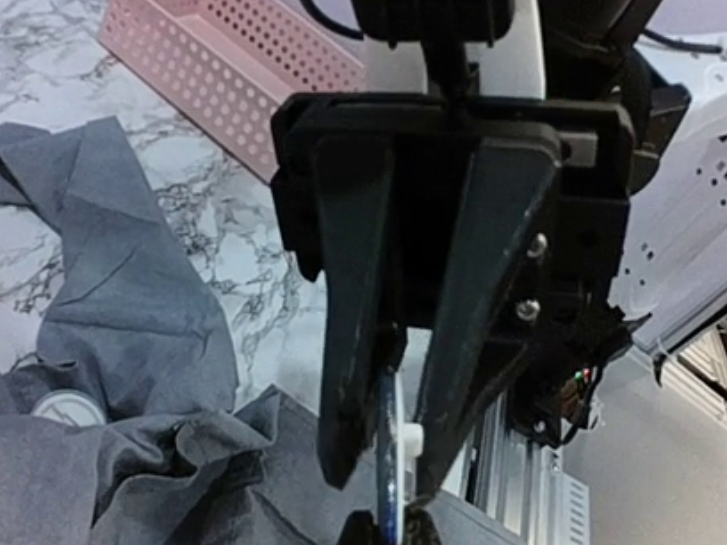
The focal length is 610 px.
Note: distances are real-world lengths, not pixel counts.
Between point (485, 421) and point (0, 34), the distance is 603 mm.
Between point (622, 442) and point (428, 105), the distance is 632 mm.
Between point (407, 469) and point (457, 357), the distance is 25 mm.
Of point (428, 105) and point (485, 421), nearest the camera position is point (428, 105).
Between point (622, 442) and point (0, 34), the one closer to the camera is point (0, 34).
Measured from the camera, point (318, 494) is 383 mm away.
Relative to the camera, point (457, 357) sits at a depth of 113 mm.
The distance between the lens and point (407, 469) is 97 mm.
